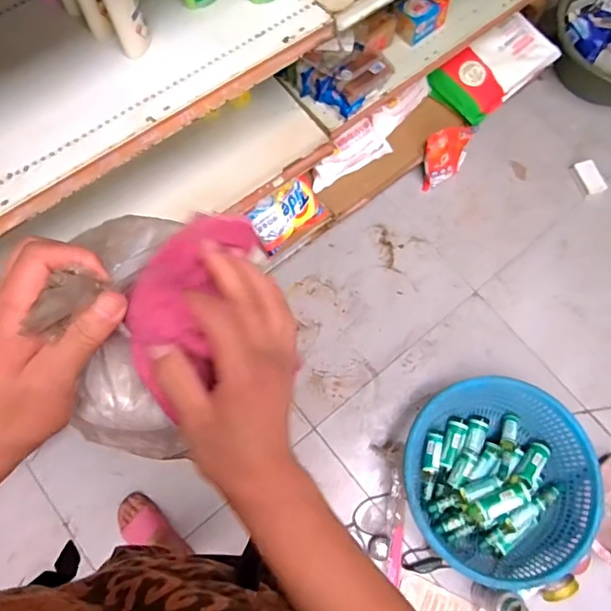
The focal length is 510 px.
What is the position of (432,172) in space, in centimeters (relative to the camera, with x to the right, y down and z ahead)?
(36.4, -38.1, 143.4)

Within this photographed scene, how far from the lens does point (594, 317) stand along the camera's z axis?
138.8 cm

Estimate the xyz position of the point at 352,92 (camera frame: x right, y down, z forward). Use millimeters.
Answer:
(98, -436, 1035)

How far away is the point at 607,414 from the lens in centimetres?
130.1

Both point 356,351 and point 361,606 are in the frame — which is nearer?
point 361,606

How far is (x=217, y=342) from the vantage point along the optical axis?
0.976 ft

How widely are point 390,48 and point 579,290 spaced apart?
0.840 meters

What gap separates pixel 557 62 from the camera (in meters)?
1.470

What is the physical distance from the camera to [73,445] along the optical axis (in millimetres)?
1233

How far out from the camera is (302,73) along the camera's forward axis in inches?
40.74

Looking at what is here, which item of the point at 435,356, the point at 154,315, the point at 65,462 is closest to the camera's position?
the point at 154,315

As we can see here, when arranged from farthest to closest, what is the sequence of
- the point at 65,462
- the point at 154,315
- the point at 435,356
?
the point at 435,356 → the point at 65,462 → the point at 154,315

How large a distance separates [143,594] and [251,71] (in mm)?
694

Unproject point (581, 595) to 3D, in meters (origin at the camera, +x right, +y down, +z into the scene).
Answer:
(0.628, 0.657, 1.143)

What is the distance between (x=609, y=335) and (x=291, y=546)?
4.471 feet

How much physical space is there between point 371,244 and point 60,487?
98.0 centimetres

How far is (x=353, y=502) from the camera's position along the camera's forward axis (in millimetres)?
1251

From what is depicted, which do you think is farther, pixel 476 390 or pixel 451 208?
pixel 451 208

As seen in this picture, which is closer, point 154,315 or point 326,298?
point 154,315

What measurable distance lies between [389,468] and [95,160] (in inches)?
37.26

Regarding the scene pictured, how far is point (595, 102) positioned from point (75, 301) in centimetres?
170.7

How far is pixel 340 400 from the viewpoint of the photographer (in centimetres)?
133.6

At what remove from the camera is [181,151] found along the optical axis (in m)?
1.048
